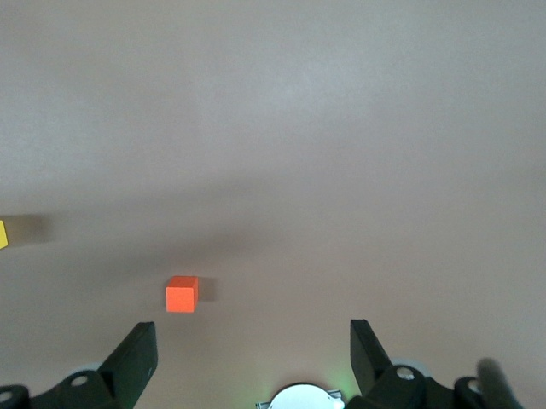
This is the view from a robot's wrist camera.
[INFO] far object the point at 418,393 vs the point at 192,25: The point at 192,25
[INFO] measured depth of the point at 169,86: 0.56 metres
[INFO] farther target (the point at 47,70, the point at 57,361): The point at 57,361
